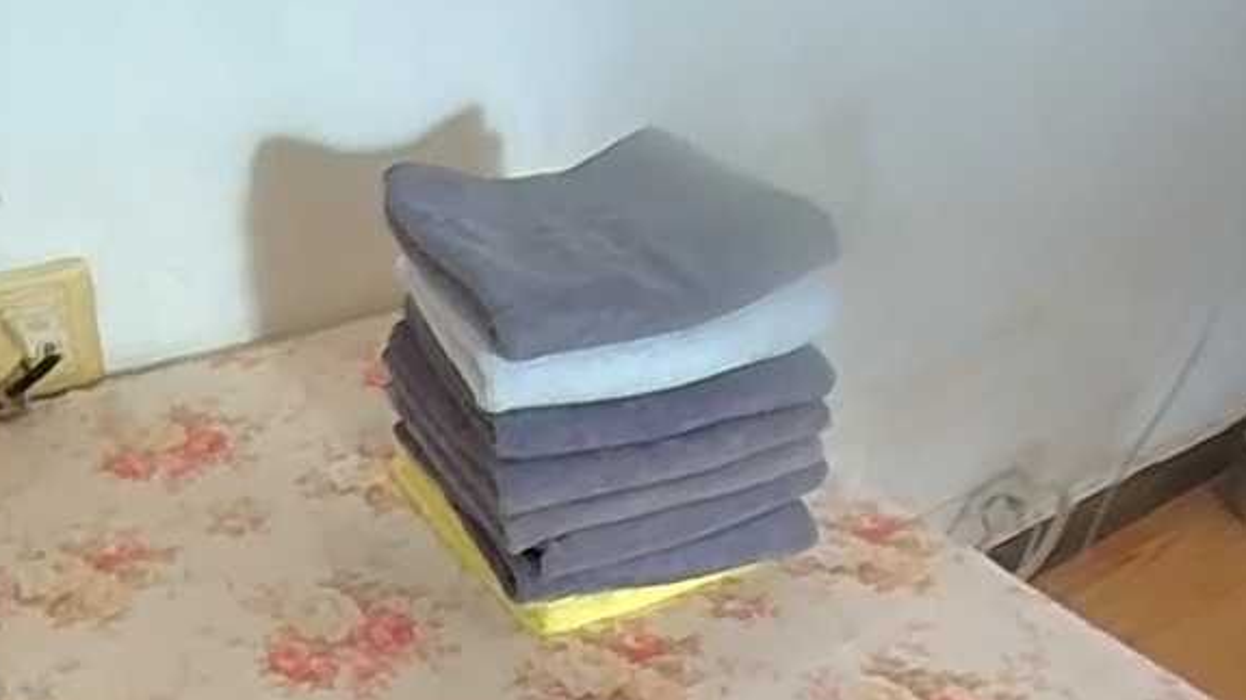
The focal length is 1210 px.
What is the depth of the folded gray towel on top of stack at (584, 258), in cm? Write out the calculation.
Endpoints: (414, 258), (815, 204)
Real size: about 20.1 cm
Size in the image = sqrt((815 - 414)^2 + (258 - 204)^2) = 405 px
Distance = focal length * real size / size in the image = 1210 * 20.1 / 405 = 60.1 cm
